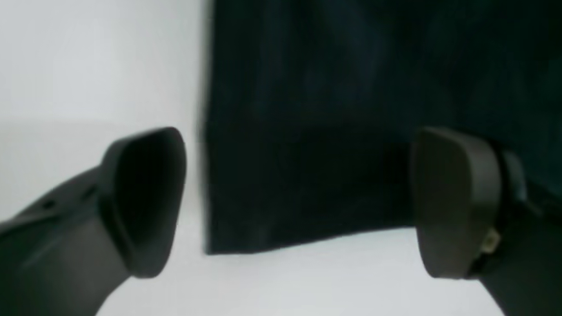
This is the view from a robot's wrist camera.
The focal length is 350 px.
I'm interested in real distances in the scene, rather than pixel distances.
distance from pixel [415, 281] to pixel [47, 143] = 15.0 centimeters.
distance from pixel [424, 31] to pixel [547, 276] = 8.4 centimeters.
distance from pixel [143, 59] to the t-shirt at [436, 32] = 10.1 centimeters.
distance from pixel [208, 114] to pixel [317, 286] = 7.8 centimeters.
pixel [208, 114] camera distance = 12.6 centimeters.
camera depth of the t-shirt at [436, 32] = 11.5 centimeters.
pixel [47, 143] depth (from camera) = 13.4 centimeters.
